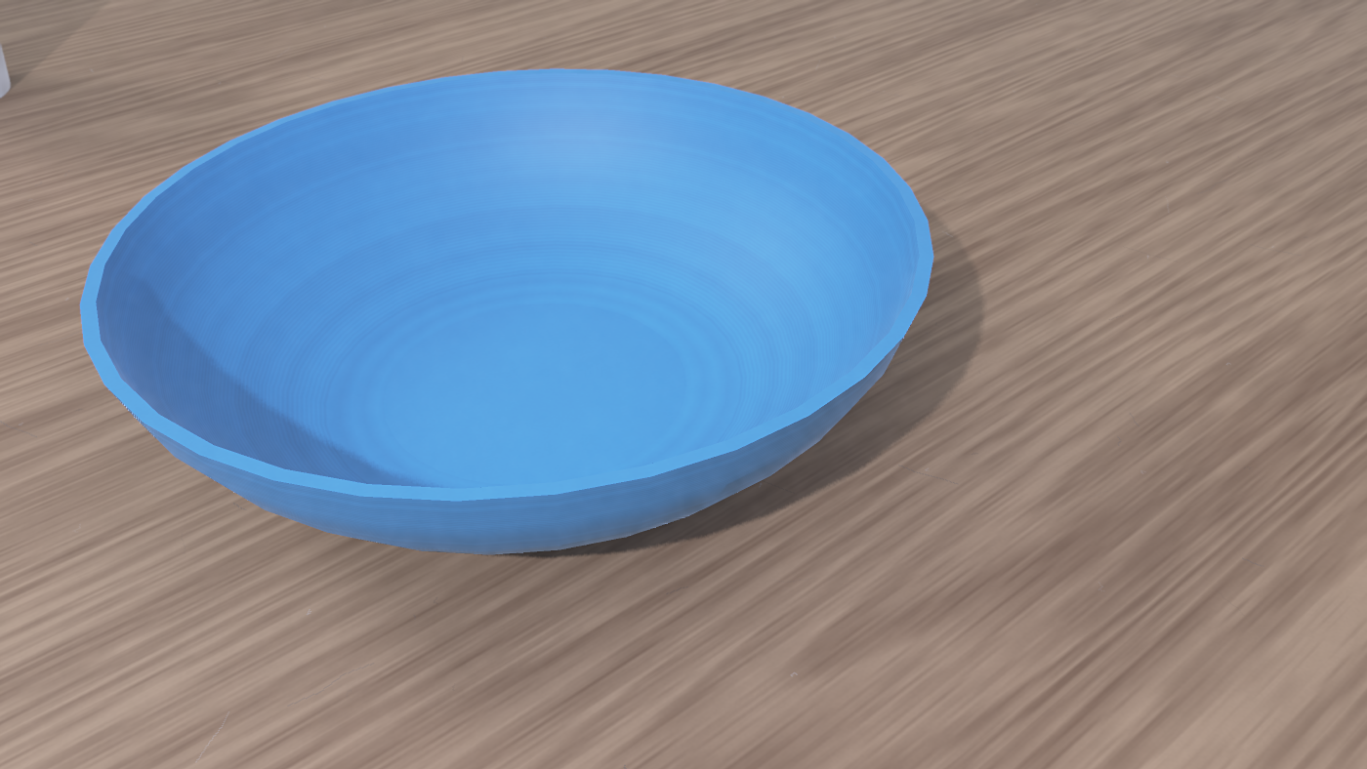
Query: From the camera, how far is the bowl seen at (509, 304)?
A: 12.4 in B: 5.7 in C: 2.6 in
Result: A
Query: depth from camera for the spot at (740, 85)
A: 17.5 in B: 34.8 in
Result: A
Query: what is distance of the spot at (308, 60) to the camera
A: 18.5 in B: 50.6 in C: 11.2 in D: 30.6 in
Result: A
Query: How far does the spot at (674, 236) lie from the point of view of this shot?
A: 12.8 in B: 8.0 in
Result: A
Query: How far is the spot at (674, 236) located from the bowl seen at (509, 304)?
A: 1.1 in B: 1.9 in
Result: B
